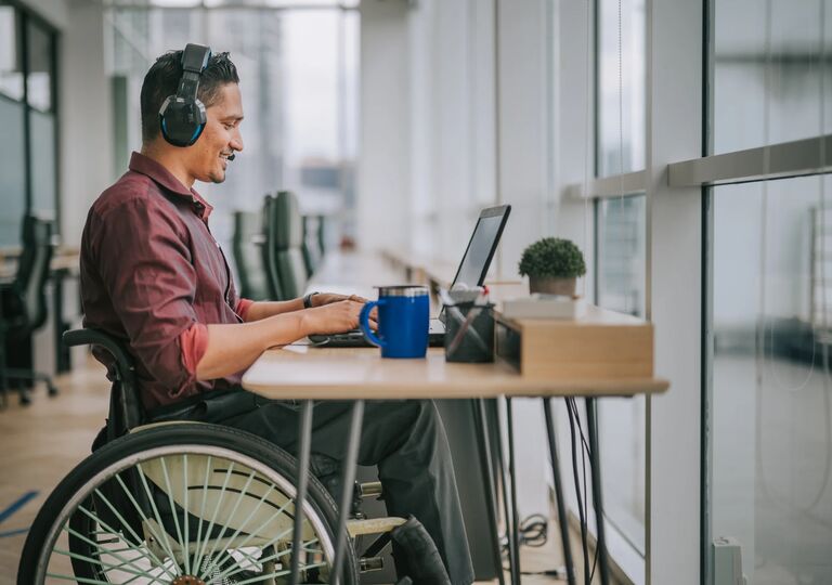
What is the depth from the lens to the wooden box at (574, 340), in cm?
133.4
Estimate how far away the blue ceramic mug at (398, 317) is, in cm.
151.8
